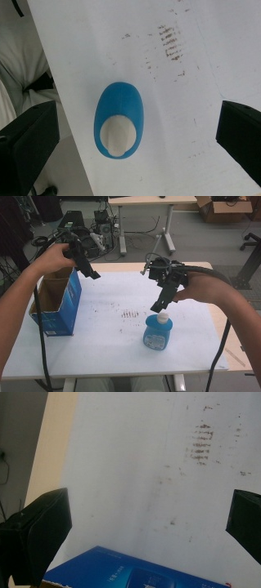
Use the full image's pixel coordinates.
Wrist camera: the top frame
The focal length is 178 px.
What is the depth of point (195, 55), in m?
0.34
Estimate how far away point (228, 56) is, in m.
0.34
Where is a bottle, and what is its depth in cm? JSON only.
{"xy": [119, 118], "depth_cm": 16.0}
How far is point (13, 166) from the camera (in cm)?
6.0
